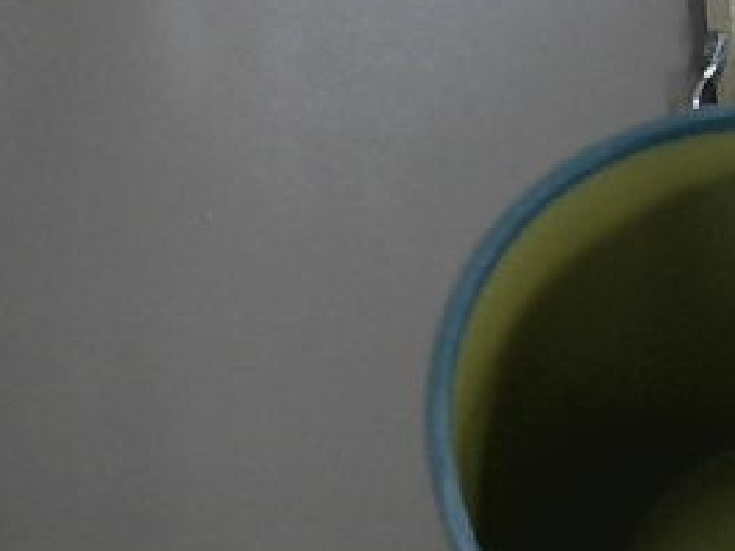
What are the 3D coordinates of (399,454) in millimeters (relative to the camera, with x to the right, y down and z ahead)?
(10, 57, 415)

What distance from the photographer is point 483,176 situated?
45.8 cm

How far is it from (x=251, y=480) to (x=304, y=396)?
0.031 metres

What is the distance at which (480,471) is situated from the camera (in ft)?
0.499

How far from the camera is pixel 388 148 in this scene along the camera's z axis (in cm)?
44.4

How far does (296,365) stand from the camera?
408mm

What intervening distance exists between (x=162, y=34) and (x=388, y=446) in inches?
5.84

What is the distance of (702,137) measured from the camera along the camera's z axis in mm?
138

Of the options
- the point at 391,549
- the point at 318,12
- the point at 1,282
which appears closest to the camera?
the point at 1,282

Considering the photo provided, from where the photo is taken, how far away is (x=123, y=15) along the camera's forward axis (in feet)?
1.361

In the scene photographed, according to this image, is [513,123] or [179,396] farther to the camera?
[513,123]

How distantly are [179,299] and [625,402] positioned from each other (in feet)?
0.780

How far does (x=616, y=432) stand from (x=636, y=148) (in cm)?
6.0

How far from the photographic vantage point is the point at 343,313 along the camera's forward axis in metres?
0.420

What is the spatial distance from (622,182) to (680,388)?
0.046 meters

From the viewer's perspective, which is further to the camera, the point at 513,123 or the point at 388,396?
the point at 513,123

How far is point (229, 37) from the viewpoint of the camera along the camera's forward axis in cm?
42.9

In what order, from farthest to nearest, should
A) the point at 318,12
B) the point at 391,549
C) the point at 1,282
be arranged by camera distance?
1. the point at 318,12
2. the point at 391,549
3. the point at 1,282

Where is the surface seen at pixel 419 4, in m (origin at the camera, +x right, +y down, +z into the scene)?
(0.019, -0.098, 0.465)

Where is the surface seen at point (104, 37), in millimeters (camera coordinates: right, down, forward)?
(-80, -73, 410)

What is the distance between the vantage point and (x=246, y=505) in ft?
1.279

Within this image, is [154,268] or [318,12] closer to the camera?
[154,268]

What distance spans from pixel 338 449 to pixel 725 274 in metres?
0.261
